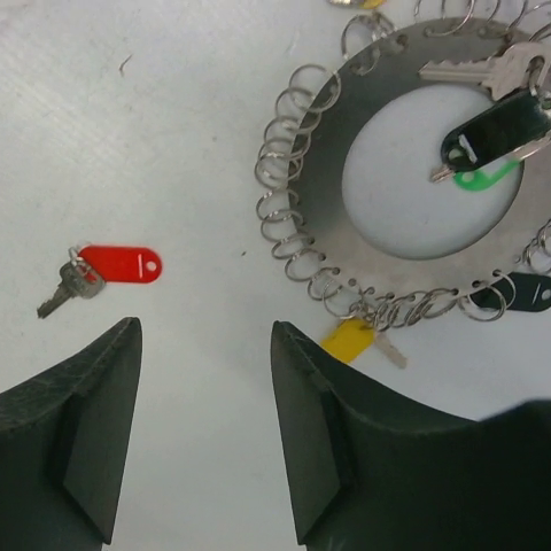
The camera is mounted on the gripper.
<question>To approach the black tag at x=536, y=292 from the side away from the key at x=77, y=284, do I come in from the left or right, in the camera view?</question>
<answer>Right.</answer>
<question>Which way would you flick the key at x=77, y=284, right or left from the camera's view, to shrink its gap to the black tag at x=536, y=292?</question>
<answer>Right.</answer>
